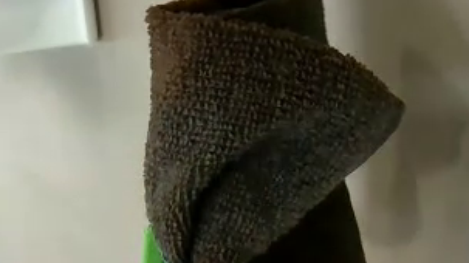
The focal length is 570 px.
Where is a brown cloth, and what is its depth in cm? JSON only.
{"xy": [267, 116], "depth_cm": 11.6}
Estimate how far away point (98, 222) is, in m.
0.46
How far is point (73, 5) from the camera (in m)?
0.37
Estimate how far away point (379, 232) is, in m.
0.25
